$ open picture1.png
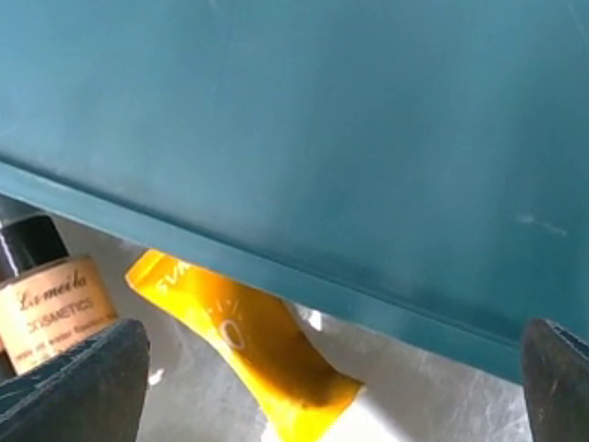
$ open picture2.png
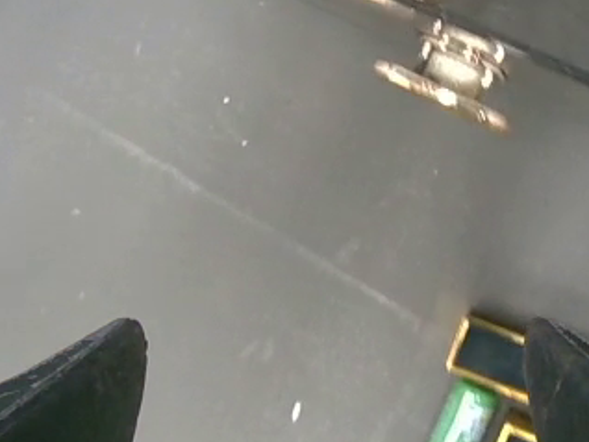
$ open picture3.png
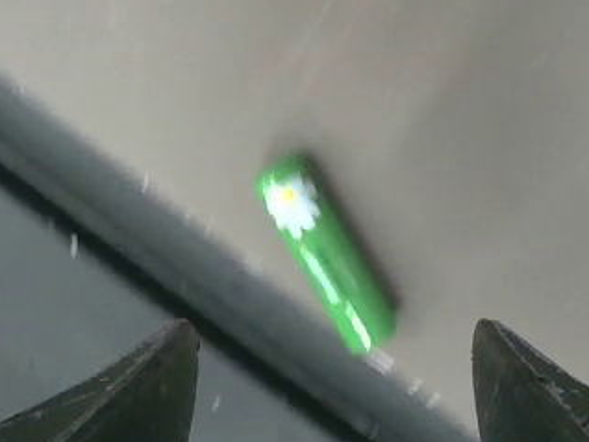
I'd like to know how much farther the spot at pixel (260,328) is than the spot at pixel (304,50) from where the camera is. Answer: Approximately 0.054m
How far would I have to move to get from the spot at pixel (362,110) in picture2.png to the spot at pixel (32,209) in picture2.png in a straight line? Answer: Approximately 0.171m
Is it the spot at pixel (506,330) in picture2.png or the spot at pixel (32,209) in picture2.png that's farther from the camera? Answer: The spot at pixel (32,209) in picture2.png
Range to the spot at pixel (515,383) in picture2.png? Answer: Approximately 0.275m
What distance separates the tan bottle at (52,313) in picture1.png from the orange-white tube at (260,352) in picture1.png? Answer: Approximately 0.069m
